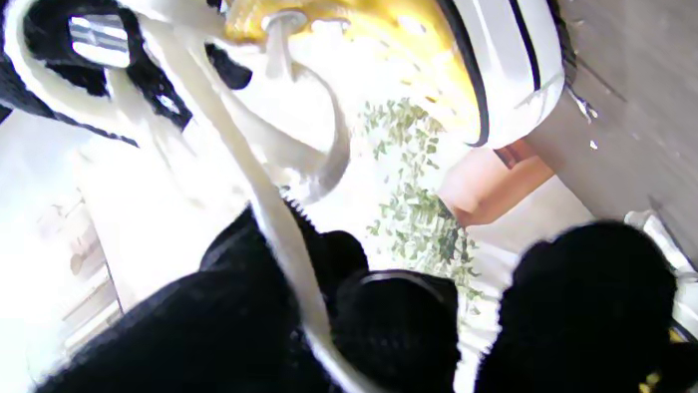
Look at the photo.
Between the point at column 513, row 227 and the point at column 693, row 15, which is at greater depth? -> The point at column 513, row 227 sits farther back.
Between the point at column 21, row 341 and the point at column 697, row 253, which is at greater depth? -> The point at column 21, row 341 sits farther back.
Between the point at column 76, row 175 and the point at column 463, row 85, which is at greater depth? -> The point at column 76, row 175 sits farther back.
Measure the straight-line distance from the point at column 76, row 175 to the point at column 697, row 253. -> It comes to 85.2 centimetres.
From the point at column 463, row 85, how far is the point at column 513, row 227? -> ~39.5 centimetres
